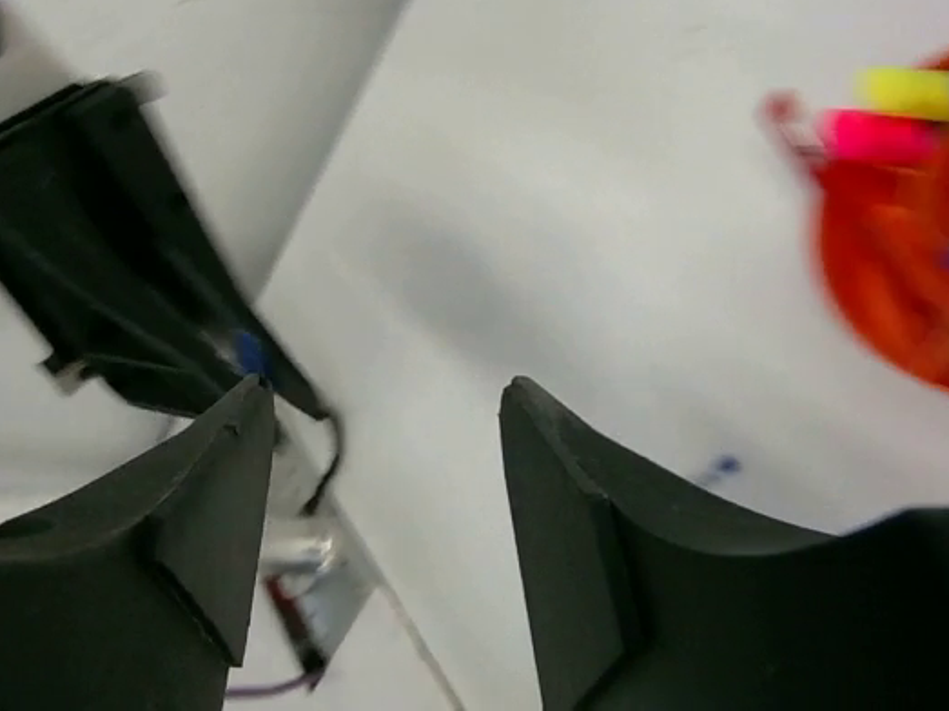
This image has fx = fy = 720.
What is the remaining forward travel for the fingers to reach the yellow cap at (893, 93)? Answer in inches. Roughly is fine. 7 in
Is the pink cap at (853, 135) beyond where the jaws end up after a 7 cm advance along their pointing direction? yep
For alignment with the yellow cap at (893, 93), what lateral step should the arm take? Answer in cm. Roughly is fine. 21 cm to the right
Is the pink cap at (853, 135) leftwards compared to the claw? nope
